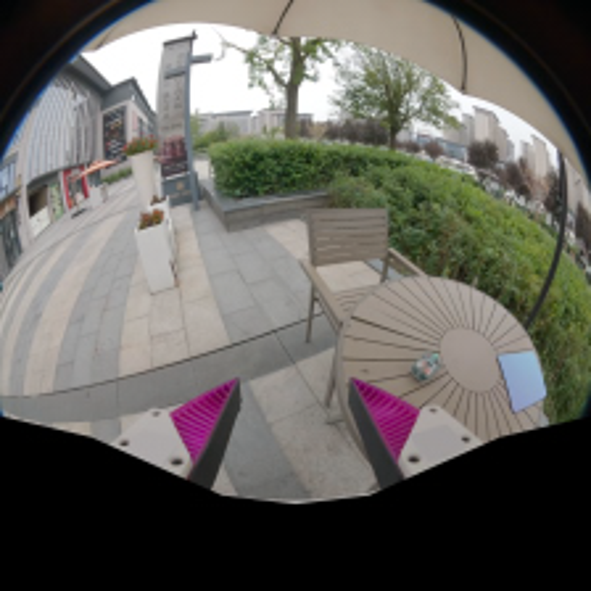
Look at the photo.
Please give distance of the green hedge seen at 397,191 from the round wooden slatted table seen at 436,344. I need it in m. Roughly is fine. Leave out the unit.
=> 2.5
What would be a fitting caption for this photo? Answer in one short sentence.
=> A robot gripper reaches toward outdoor patio furniture beside a paved walkway.
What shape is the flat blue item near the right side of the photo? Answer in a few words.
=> Roughly rectangular
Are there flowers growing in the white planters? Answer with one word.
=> Yes
